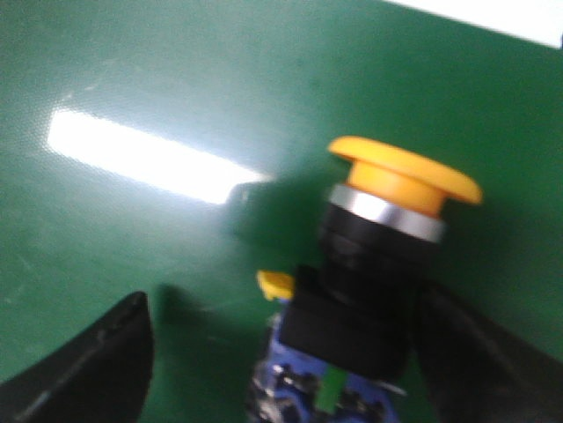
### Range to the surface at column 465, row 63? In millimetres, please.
roughly 132 mm

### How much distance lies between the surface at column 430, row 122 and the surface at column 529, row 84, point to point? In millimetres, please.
roughly 31 mm

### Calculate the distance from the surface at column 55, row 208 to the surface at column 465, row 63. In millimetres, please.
roughly 134 mm

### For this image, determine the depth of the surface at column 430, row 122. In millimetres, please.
roughly 132 mm

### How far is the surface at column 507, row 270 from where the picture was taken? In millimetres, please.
roughly 132 mm

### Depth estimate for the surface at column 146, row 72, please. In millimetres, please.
roughly 135 mm

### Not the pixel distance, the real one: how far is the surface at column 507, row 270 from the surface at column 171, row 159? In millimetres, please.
roughly 107 mm

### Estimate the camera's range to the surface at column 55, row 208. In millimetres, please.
roughly 136 mm

